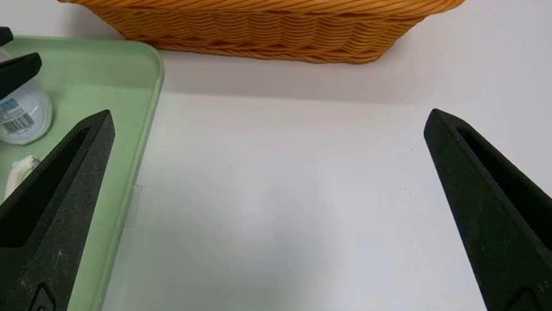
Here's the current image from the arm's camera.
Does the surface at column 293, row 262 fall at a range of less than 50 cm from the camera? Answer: Yes.
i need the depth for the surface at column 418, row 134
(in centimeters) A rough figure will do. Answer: Roughly 31 cm from the viewpoint.
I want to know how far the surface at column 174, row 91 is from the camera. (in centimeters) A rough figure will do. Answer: Its depth is about 33 cm.
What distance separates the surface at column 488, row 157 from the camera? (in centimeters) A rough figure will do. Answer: That's 10 cm.
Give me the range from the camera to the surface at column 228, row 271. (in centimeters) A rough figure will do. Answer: It's about 25 cm away.
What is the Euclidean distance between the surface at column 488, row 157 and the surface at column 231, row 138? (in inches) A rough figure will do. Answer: 9 in
